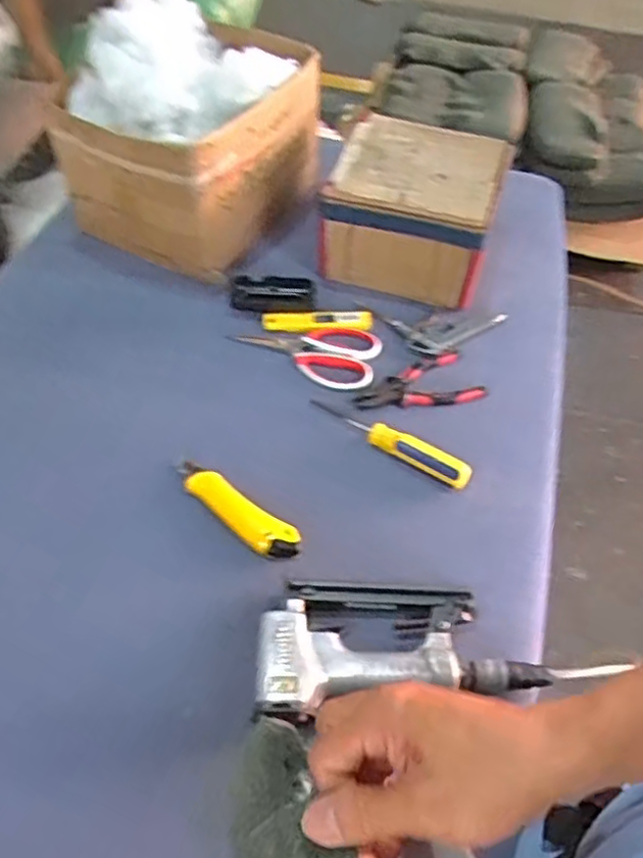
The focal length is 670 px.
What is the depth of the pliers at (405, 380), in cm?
78.9
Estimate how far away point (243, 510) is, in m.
0.671
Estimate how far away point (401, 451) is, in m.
0.723
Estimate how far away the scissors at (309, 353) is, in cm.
82.2
